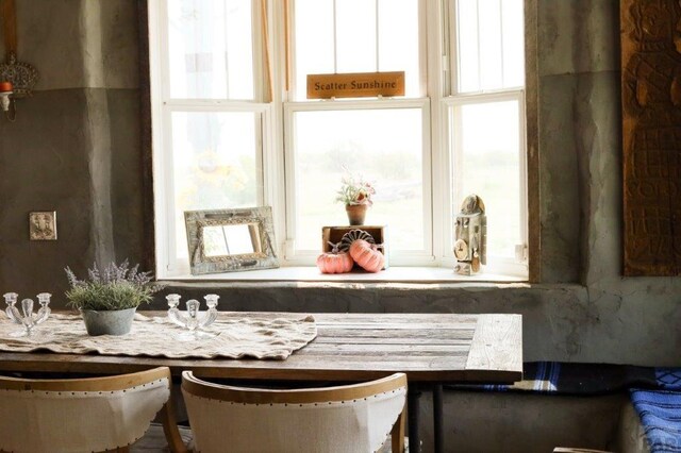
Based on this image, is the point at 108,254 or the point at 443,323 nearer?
the point at 443,323

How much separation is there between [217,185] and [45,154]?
923mm

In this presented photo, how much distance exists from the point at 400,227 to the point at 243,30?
1.39 meters

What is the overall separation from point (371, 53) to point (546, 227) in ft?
4.59

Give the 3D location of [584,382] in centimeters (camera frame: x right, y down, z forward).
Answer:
(111, 71, 428)

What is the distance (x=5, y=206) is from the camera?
5023 mm

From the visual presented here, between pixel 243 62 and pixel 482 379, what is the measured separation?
116 inches

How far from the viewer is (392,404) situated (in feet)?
8.52

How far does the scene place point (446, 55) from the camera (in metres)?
5.05

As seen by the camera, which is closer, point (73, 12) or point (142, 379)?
point (142, 379)

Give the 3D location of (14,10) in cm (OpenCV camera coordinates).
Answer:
(-171, -114, 494)

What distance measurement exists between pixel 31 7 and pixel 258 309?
198cm

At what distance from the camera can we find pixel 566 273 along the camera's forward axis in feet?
15.0

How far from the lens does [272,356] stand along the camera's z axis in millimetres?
2959

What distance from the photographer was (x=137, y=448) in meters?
3.13

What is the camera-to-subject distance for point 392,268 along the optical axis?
16.9 ft

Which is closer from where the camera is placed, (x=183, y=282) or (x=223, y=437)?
(x=223, y=437)

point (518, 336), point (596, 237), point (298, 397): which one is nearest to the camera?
point (298, 397)

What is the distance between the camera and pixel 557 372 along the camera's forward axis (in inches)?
175

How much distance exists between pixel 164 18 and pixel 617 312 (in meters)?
2.79

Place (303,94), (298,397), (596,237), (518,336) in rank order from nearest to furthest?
(298,397) → (518,336) → (596,237) → (303,94)

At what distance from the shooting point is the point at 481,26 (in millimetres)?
4914

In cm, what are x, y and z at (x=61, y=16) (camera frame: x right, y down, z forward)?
(-145, -109, 487)
